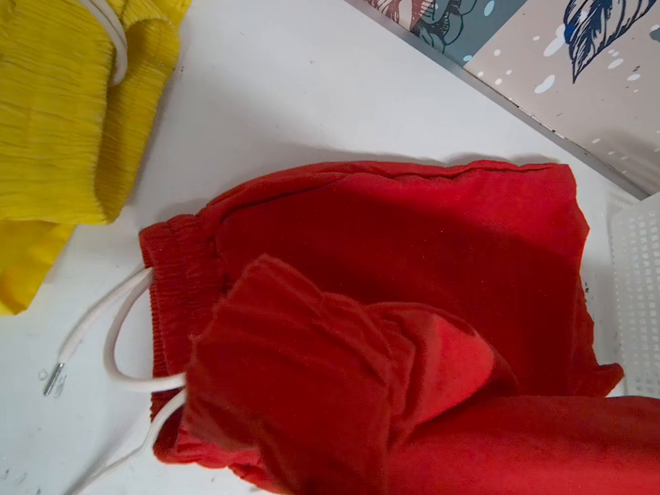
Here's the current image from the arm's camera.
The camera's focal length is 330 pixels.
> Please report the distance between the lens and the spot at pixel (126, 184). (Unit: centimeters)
21.6 centimeters
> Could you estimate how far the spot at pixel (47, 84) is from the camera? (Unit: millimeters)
188 millimeters
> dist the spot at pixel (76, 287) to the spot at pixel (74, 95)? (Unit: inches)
4.1 inches
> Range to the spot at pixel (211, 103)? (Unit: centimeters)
26.3 centimeters
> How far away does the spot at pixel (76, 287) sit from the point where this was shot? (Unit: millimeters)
209 millimeters
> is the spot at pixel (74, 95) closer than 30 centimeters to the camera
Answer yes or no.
yes
